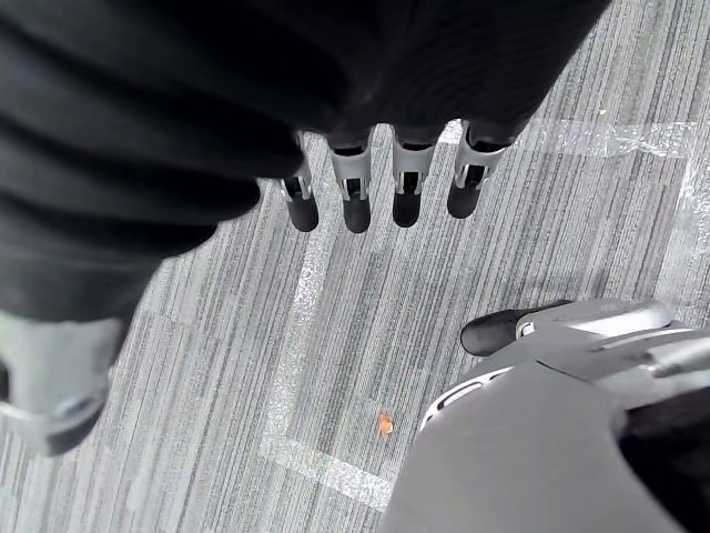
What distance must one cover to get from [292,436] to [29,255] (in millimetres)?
650

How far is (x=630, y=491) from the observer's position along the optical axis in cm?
9.4

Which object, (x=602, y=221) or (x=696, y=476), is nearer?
(x=696, y=476)

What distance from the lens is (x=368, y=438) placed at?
23.21 inches

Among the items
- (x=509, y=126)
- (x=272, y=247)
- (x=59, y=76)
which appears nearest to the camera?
(x=59, y=76)

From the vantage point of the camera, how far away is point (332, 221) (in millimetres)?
645

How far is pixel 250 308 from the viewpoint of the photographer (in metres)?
0.69

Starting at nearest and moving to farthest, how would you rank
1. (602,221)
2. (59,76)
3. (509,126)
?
(59,76)
(509,126)
(602,221)

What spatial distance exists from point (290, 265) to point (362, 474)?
1.323ft

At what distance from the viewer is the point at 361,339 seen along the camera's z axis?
607 millimetres

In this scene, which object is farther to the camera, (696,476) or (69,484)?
(69,484)

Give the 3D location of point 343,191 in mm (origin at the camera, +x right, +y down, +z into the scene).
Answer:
(-1, -40, 155)

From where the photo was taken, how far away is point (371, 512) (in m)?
0.58

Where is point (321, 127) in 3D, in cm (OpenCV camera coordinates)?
(-0.5, -3.1, 6.7)

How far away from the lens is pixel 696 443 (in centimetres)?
10.7

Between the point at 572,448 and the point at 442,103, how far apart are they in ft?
0.40

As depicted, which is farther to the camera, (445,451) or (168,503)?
(168,503)

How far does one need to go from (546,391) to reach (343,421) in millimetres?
508

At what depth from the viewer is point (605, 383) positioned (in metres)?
0.14

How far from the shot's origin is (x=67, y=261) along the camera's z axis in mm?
64

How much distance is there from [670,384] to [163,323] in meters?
0.83

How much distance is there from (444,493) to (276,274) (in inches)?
22.95

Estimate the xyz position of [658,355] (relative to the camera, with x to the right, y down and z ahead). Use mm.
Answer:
(143, 35, 152)
